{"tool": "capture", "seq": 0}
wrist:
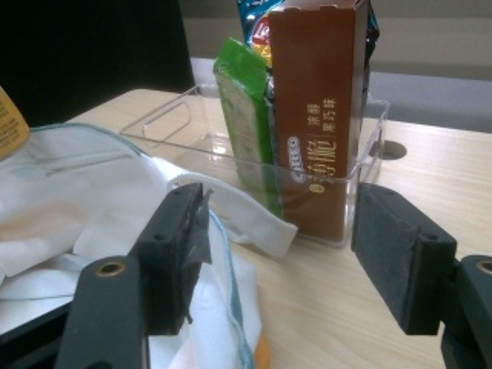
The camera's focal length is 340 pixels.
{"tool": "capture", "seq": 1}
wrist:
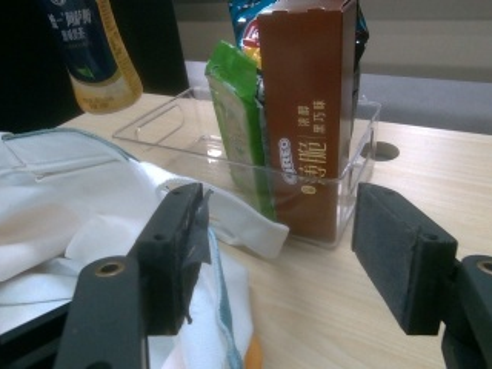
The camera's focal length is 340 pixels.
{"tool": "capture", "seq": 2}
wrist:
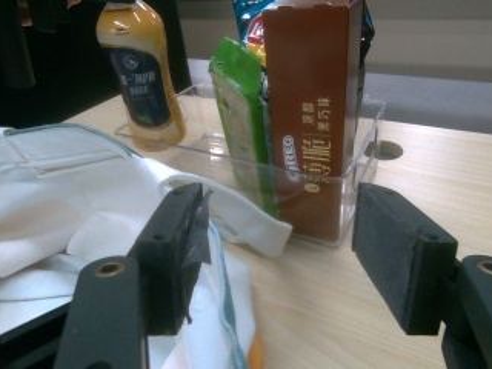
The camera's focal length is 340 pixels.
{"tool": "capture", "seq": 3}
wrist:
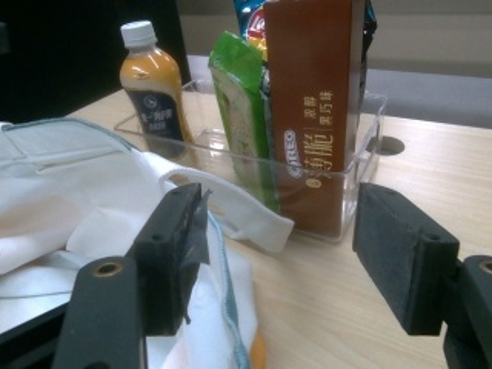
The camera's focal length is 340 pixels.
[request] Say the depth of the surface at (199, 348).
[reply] 15.2 cm
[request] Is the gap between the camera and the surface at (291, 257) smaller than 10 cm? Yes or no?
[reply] No
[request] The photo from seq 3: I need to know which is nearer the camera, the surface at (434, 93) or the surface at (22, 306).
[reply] The surface at (22, 306)
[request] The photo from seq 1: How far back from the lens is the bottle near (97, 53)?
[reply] 27.6 cm
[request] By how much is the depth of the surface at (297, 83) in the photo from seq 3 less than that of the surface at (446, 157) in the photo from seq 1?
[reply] 17.1 cm
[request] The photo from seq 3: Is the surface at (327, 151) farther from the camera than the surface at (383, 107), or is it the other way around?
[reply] The surface at (383, 107)
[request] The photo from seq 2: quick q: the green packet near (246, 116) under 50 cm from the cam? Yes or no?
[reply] Yes
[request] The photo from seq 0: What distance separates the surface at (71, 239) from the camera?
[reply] 31.3 cm
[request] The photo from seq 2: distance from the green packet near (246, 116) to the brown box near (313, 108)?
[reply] 5.9 cm
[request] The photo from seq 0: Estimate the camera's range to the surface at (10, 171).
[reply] 28.3 cm
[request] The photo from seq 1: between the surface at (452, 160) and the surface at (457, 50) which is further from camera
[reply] The surface at (457, 50)
